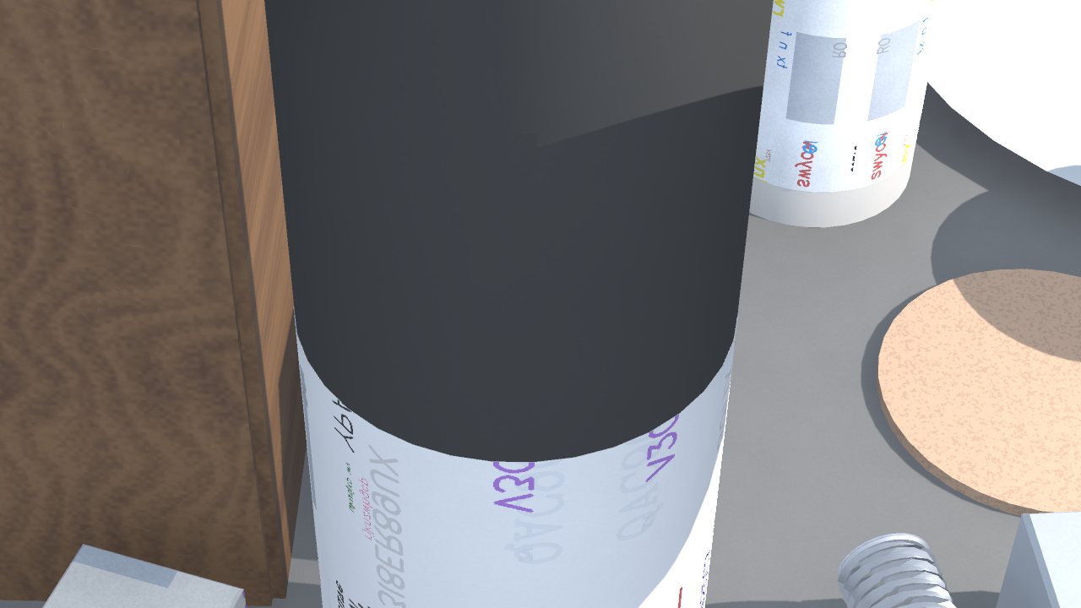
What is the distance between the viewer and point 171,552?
0.528m

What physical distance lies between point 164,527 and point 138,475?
0.020 m

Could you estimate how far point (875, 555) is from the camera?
51.4cm

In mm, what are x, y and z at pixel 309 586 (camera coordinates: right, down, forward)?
(-62, 76, 548)

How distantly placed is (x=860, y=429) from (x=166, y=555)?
20.2 centimetres

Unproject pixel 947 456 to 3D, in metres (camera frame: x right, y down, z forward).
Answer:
(0.116, 0.043, 0.579)

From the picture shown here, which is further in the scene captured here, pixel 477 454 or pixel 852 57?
pixel 852 57

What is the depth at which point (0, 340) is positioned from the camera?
475 millimetres

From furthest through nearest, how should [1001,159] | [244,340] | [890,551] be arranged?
1. [1001,159]
2. [890,551]
3. [244,340]

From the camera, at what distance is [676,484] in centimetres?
39.8

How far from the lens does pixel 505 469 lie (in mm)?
375

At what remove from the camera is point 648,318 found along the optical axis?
0.358m

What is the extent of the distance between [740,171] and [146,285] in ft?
0.537

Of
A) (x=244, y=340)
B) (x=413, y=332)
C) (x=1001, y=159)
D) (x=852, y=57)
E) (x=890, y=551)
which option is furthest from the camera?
(x=1001, y=159)

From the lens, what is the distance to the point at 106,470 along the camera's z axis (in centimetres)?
50.6

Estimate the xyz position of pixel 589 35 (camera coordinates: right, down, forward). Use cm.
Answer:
(0.8, -4.2, 31.7)

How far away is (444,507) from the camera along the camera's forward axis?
38.6 cm

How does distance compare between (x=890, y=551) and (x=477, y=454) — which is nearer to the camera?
(x=477, y=454)

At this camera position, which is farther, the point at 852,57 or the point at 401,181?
the point at 852,57

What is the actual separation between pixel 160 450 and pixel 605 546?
148 mm

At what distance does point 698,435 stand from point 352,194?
0.093 m

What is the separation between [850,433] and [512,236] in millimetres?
276

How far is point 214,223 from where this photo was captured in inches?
17.63
